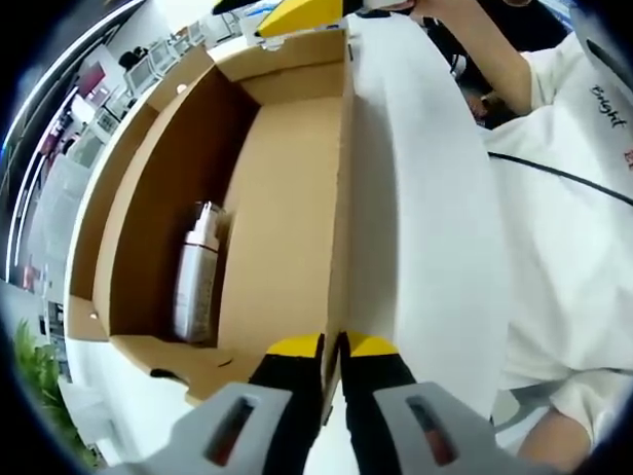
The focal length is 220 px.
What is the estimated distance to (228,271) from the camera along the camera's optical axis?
181 mm

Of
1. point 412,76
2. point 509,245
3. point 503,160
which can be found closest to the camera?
point 509,245

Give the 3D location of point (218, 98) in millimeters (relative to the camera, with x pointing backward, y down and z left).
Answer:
(-190, -156, 112)

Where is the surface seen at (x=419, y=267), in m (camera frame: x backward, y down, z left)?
(-0.150, 0.023, -0.078)

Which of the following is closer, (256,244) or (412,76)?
(256,244)

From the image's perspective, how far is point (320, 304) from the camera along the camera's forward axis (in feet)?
0.51

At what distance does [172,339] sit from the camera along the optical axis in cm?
14.1

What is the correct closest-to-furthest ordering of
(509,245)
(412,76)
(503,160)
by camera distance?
(509,245)
(503,160)
(412,76)

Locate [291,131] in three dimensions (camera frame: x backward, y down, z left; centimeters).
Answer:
(-21.6, -11.6, 2.8)

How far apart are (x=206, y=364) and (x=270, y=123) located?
247mm

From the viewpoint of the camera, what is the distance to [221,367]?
0.12 meters

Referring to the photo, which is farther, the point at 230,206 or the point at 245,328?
the point at 230,206

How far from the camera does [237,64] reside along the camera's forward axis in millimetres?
174

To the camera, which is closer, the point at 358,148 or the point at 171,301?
the point at 171,301

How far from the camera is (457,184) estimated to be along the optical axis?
162mm

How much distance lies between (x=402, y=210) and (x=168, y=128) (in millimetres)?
216

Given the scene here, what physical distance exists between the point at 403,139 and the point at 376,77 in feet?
0.42

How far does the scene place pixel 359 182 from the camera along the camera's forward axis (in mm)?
183

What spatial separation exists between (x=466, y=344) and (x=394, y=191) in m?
0.14

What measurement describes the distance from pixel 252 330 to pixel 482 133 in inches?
12.34

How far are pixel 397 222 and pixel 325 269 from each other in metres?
0.07

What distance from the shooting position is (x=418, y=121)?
192mm

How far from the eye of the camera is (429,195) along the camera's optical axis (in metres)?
0.17
